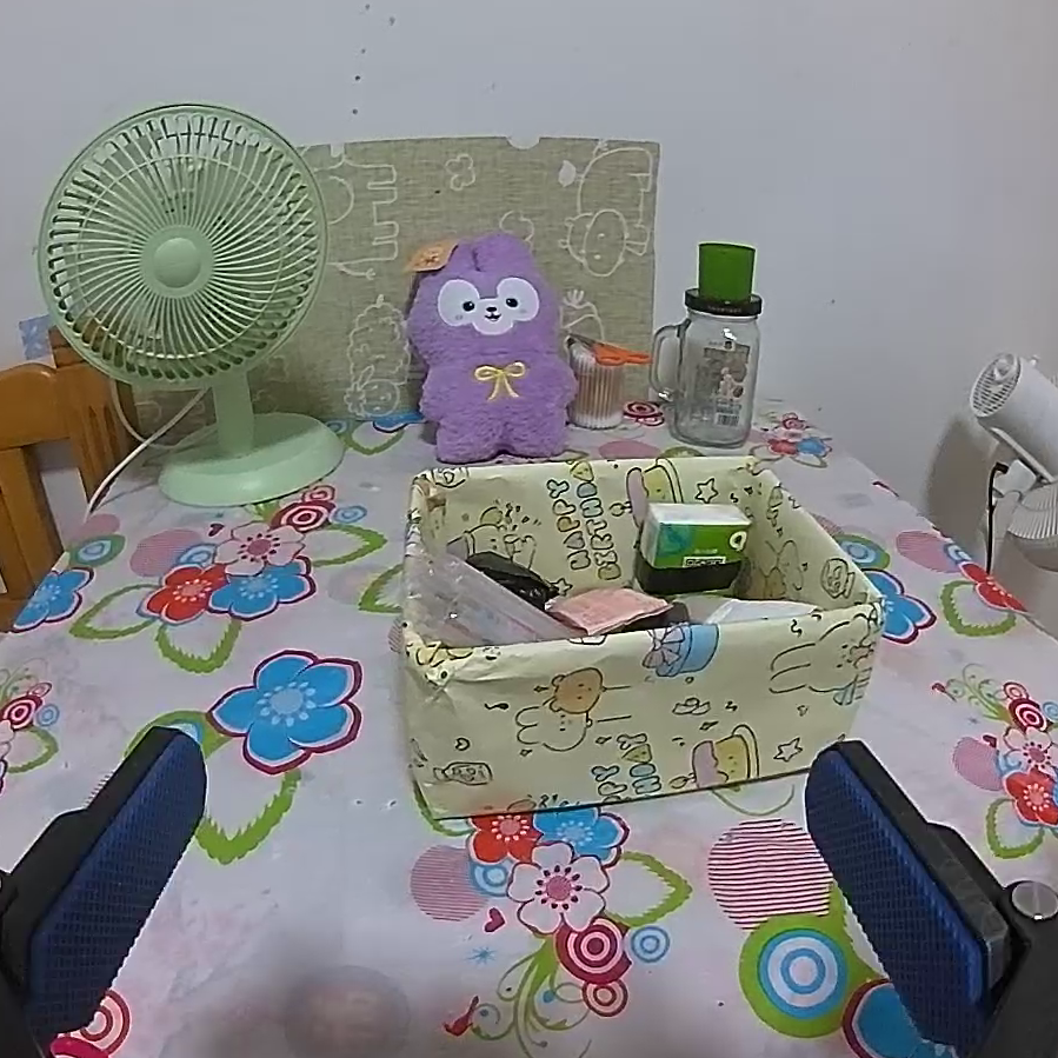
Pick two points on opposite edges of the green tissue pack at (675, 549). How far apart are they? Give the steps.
True span ≈ 5.9 cm
Edge pixels: (637, 548), (745, 552)
Apparent span = √((745 - 637)² + (552 - 548)²) = 108 px
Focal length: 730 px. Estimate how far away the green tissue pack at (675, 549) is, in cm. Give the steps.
Distance from the camera = focal length × true span / apparent span = 730 × 5.9 / 108 = 39.9 cm
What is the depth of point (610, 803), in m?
0.308
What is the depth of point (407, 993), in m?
0.226
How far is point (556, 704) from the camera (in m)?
0.267
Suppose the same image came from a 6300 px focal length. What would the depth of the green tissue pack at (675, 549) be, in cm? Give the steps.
Distance from the camera = focal length × true span / apparent span = 6300 × 5.9 / 108 = 344.2 cm
